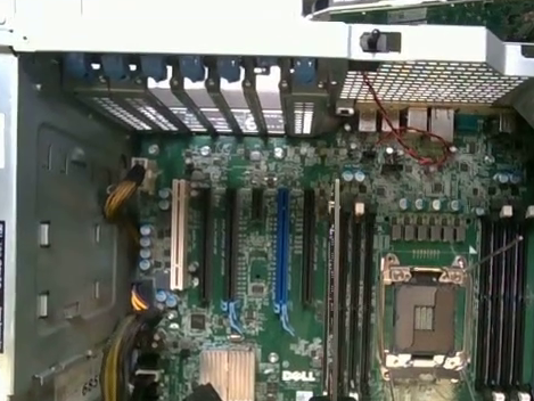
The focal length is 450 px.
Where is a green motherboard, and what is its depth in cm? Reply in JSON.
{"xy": [239, 246], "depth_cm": 36.3}
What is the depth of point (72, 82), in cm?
24.9
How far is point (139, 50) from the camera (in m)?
0.208
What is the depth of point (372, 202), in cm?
36.3
